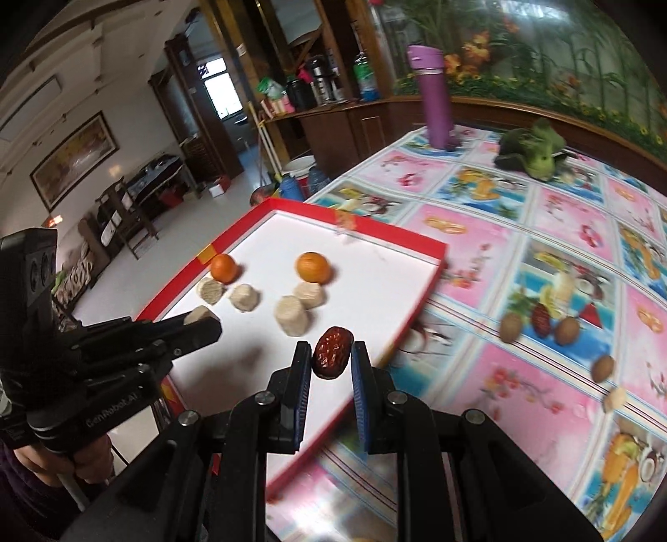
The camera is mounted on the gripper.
- Suppose the smaller-looking orange at (223, 266) gets nudged to the right in the picture; would it end up more centred?
A. yes
B. no
- A
- With only rightward moves allowed in the camera's view, which of the red date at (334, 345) or the smaller-looking orange at (223, 266) should be moved to close the gap between them?
A. the red date
B. the smaller-looking orange
- B
- Suppose a depth sensor's output is colored so far things are bright and near things are dark. Which of the red date or the rounder beige chunk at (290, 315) shows up darker?
A. the rounder beige chunk
B. the red date
- B
- With only the camera's flash lighting them and equally reflective surfaces, which should I tell someone will look brighter, the red date or the rounder beige chunk?
A. the rounder beige chunk
B. the red date
- B
